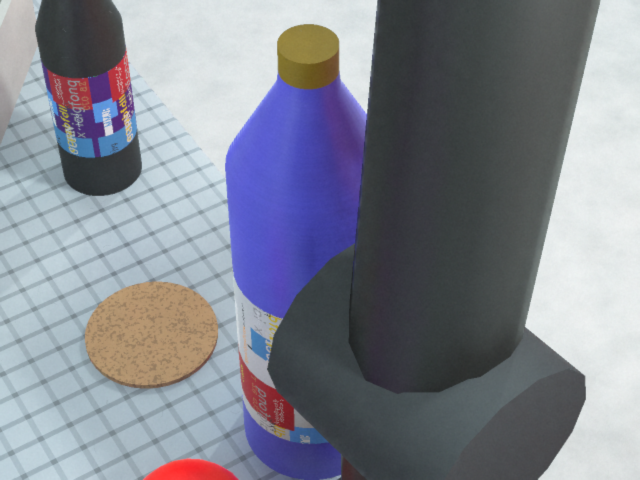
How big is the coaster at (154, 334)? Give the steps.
Real size ≈ 9.0 cm
Endpoints: (85, 340), (217, 330)
Size in the image = √((217 - 85)² + (340 - 330)²) = 132 px
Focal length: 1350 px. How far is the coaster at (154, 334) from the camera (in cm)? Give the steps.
Distance = focal length × real size / size in the image = 1350 × 9.0 / 132 = 92.0 cm
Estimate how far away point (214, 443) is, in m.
0.86
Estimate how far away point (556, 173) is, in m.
0.53
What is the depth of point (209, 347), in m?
0.91
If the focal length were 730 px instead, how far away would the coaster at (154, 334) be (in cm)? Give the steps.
Distance = focal length × real size / size in the image = 730 × 9.0 / 132 = 49.8 cm
